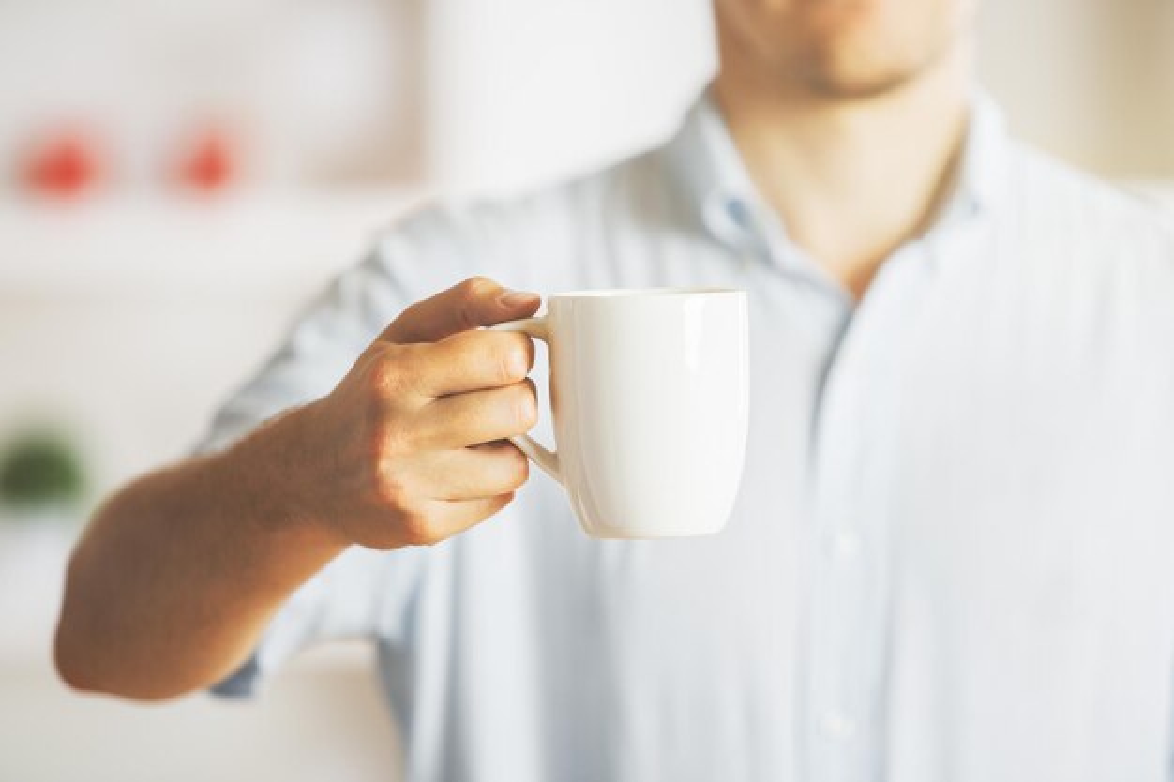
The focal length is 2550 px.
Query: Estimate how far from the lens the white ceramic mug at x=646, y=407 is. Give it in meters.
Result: 1.062 meters or so.
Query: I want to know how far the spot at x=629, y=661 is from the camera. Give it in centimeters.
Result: 136.7 centimeters, roughly.
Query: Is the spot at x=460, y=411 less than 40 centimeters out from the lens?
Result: No
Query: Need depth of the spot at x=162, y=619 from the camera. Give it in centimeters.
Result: Approximately 125.4 centimeters.
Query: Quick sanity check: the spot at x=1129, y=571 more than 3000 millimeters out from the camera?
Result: No
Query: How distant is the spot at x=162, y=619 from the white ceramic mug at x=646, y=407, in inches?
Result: Roughly 12.6 inches.
